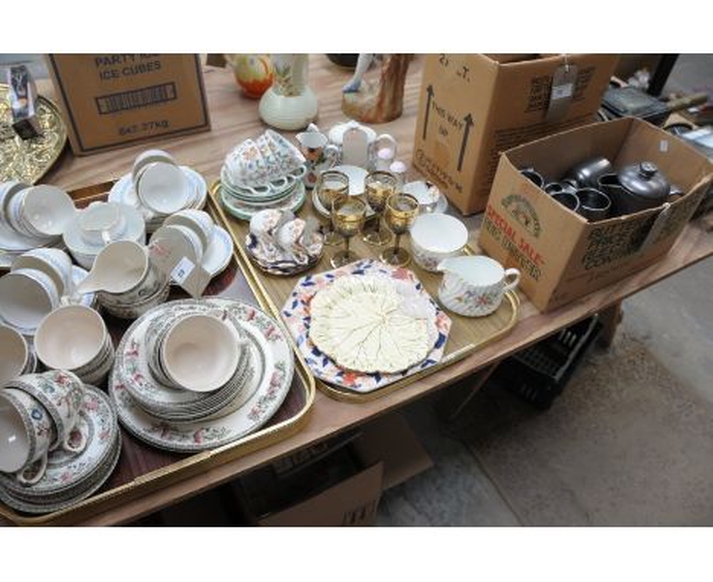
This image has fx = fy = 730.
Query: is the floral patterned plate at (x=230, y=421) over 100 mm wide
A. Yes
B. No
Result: A.
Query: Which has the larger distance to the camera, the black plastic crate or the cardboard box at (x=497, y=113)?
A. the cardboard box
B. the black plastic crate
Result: B.
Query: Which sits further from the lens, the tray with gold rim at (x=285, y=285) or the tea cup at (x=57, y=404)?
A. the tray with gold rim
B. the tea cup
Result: A.
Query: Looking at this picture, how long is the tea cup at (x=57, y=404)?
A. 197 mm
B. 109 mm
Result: B.
